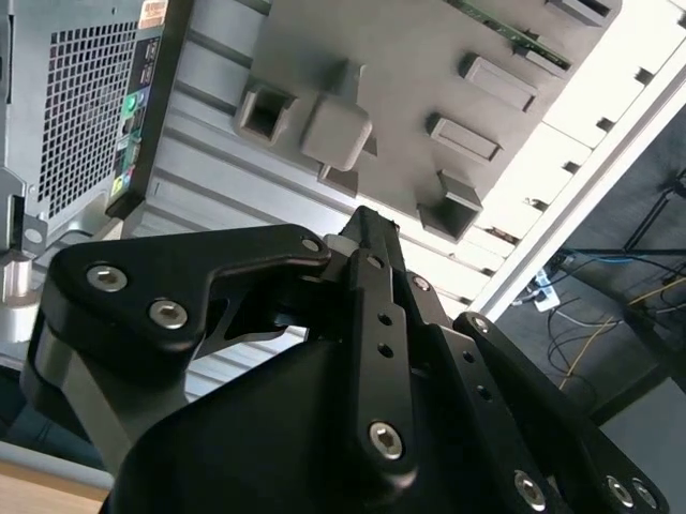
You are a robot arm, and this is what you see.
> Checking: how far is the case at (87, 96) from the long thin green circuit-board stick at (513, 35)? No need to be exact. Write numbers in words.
twenty-seven centimetres
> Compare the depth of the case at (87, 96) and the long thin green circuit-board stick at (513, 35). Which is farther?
the long thin green circuit-board stick
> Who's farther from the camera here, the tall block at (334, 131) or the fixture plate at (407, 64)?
the fixture plate
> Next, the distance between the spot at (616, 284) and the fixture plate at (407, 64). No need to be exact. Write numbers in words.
one hundred thirty-six centimetres
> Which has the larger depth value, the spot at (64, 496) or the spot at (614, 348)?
the spot at (614, 348)
